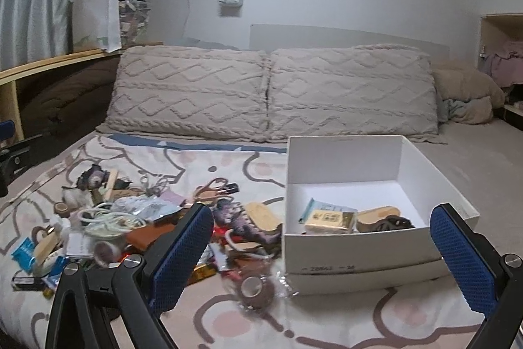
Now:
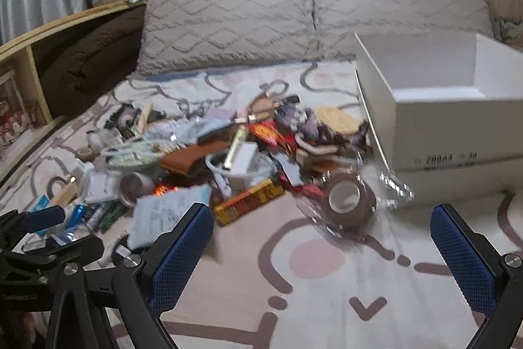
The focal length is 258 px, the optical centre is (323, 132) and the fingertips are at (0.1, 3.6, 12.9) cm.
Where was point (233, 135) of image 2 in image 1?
[181, 219]
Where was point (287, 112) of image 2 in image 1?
[224, 206]
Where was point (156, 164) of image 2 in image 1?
[122, 237]
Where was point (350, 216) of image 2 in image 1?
[254, 301]
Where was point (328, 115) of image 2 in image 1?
[256, 211]
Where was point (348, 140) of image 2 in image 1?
[265, 239]
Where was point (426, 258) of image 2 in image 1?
[306, 334]
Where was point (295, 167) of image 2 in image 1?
[224, 256]
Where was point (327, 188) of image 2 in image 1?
[242, 277]
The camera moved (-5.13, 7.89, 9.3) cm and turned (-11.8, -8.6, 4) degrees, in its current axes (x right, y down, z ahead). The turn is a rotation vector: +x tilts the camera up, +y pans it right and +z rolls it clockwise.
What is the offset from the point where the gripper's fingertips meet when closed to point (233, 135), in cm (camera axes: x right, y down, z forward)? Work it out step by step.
Match in image 1: (181, 219)
Lens distortion: too large to triangulate
Estimated depth ≈ 34.5 cm
Right of the camera ≈ -12.5 cm
Down from the camera ≈ 0.4 cm
From the fingertips = (right, down, depth) − fingertips = (-12.5, 0.4, 34.5) − (0.1, 3.6, 12.9) = (-12.6, -3.2, 21.6) cm
Between the fingers? no
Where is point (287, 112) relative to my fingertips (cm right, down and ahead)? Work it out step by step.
Match in image 1: (224, 206)
Lens distortion: too large to triangulate
Estimated depth ≈ 36.6 cm
Right of the camera = (x − centre x) × depth / focal length = (287 − 323) × 36.6 / 258 = -5.1 cm
Down from the camera = (y − centre y) × depth / focal length = (112 − 132) × 36.6 / 258 = -2.8 cm
From the fingertips = (right, down, depth) − fingertips = (-5.1, -2.8, 36.6) − (0.1, 3.6, 12.9) = (-5.2, -6.4, 23.7) cm
Between the fingers? no
